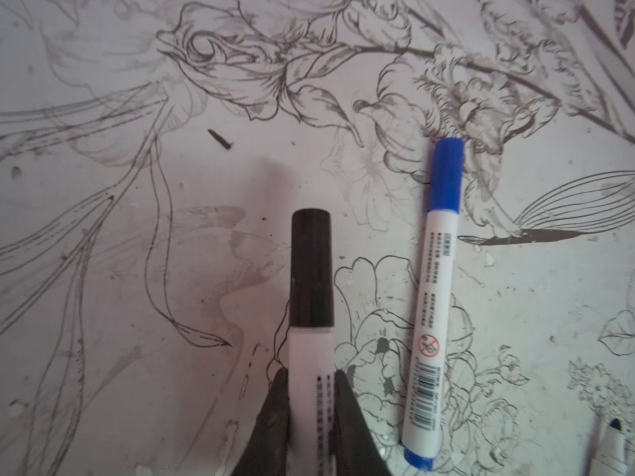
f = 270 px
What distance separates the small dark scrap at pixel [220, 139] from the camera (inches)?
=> about 4.2 inches
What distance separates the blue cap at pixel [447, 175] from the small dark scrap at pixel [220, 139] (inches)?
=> about 4.1 inches
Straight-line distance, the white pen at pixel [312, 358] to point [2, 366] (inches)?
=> about 3.9 inches
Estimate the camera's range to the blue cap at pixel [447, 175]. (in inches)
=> about 5.0 inches
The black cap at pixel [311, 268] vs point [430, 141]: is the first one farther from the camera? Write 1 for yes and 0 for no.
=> 0
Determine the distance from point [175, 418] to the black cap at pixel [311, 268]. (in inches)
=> about 2.9 inches
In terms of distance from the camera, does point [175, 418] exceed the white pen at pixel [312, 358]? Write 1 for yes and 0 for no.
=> 1
